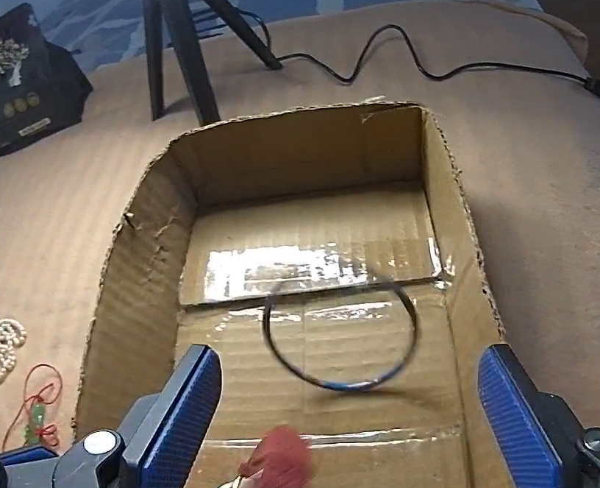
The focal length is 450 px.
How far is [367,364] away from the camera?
0.220 metres

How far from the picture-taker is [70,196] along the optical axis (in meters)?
0.376

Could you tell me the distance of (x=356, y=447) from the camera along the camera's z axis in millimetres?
197

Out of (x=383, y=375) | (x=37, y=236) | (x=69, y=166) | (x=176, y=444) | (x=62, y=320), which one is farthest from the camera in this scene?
(x=69, y=166)

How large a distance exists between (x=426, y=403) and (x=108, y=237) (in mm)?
259

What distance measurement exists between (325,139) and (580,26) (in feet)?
3.584

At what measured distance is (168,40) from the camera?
547 mm

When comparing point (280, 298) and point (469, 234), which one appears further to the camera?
point (280, 298)

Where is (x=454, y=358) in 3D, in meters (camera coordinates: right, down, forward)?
(0.075, 0.057, 0.210)

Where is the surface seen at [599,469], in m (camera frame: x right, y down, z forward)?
(0.052, 0.041, 0.060)

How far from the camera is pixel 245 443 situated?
0.209 metres

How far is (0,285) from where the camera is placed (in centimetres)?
33.2

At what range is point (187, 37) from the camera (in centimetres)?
30.8

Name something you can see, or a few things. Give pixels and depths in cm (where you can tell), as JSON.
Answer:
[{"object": "thin dark bangle", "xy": [341, 340]}, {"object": "red-strapped watch", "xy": [271, 487], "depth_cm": 17.4}, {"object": "open cardboard box", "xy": [124, 303], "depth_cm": 22.4}]

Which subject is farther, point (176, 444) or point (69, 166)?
point (69, 166)

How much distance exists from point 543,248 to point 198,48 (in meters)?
0.279

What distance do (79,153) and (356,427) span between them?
0.376 metres

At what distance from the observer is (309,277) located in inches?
10.06
